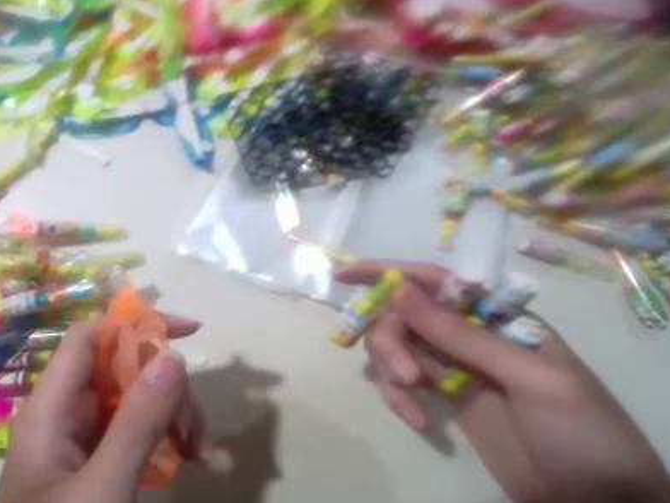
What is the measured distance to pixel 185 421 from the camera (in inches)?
9.44

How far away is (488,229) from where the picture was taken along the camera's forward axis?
42.5 cm

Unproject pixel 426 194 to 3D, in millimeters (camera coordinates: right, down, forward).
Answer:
(63, -56, 424)

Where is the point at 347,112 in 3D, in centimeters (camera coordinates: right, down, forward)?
(1.1, -13.2, 39.4)

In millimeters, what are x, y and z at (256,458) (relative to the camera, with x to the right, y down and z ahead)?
(-48, 140, 342)

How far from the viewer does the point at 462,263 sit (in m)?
0.417

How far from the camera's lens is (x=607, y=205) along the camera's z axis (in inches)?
17.10

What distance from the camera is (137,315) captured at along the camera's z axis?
226mm

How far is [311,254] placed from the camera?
0.388 meters

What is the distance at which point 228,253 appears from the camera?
0.373 m

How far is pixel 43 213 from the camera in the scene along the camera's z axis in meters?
0.331

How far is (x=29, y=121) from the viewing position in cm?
34.3
